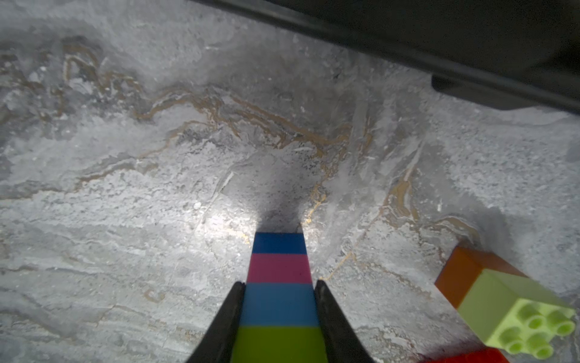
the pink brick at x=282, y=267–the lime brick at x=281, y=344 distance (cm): 3.1
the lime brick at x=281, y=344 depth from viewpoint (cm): 6.5
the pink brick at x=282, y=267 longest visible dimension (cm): 2.8
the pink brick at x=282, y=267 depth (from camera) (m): 0.094
